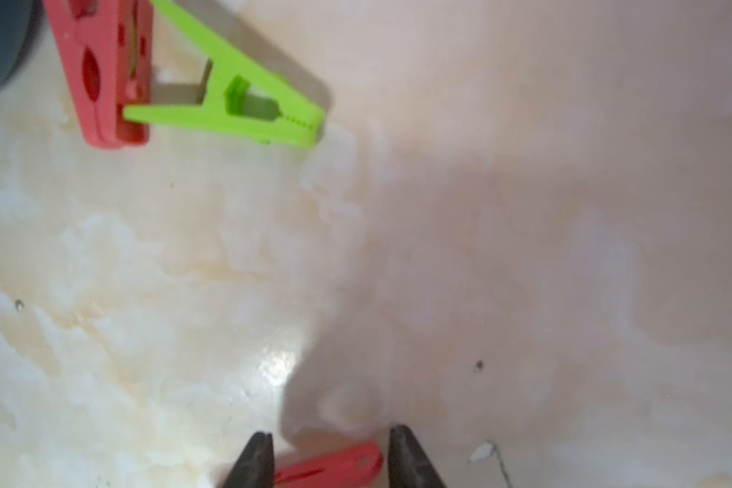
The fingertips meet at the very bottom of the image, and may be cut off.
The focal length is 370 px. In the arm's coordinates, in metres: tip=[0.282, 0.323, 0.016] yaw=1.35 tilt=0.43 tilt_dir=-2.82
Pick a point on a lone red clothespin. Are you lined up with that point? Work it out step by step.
Lone red clothespin: at (330, 472)
Spot straight below the gripper: (339, 448)
Offset right in the image ~ -0.002 m
Offset up in the image ~ -0.005 m
Image right, in the arm's axes = (cos(yaw), sin(yaw)) = (cos(1.35), sin(1.35)) = (0.219, 0.976)
Image up, in the arm's axes = (-sin(yaw), cos(yaw)) = (-0.976, 0.219)
Move = offset right * image right + offset up * image up = -0.002 * (0.219, 0.976) + (-0.005) * (-0.976, 0.219) = (0.004, -0.003) m
Goal = tip + move = (0.282, 0.323) + (0.004, -0.003) = (0.286, 0.320) m
Length of the move = sqrt(0.004**2 + (-0.003)**2) = 0.005 m
Lined up (within 0.02 m)? 0.005 < 0.02, so yes
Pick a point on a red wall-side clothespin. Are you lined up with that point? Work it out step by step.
Red wall-side clothespin: at (102, 52)
Spot straight below the gripper: (339, 448)
Offset right in the image ~ -0.055 m
Offset up in the image ~ 0.095 m
Image right, in the arm's axes = (cos(yaw), sin(yaw)) = (cos(1.35), sin(1.35)) = (0.219, 0.976)
Image up, in the arm's axes = (-sin(yaw), cos(yaw)) = (-0.976, 0.219)
Move = offset right * image right + offset up * image up = -0.055 * (0.219, 0.976) + 0.095 * (-0.976, 0.219) = (-0.105, -0.033) m
Goal = tip + move = (0.282, 0.323) + (-0.105, -0.033) = (0.177, 0.290) m
Length of the move = sqrt((-0.105)**2 + (-0.033)**2) = 0.110 m
Lined up (within 0.02 m)? 0.110 >= 0.02, so no
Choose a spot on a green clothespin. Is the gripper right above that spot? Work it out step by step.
Green clothespin: at (228, 96)
Spot straight below the gripper: (339, 448)
Offset right in the image ~ -0.025 m
Offset up in the image ~ 0.086 m
Image right, in the arm's axes = (cos(yaw), sin(yaw)) = (cos(1.35), sin(1.35)) = (0.219, 0.976)
Image up, in the arm's axes = (-sin(yaw), cos(yaw)) = (-0.976, 0.219)
Move = offset right * image right + offset up * image up = -0.025 * (0.219, 0.976) + 0.086 * (-0.976, 0.219) = (-0.089, -0.006) m
Goal = tip + move = (0.282, 0.323) + (-0.089, -0.006) = (0.193, 0.317) m
Length of the move = sqrt((-0.089)**2 + (-0.006)**2) = 0.089 m
Lined up (within 0.02 m)? 0.089 >= 0.02, so no
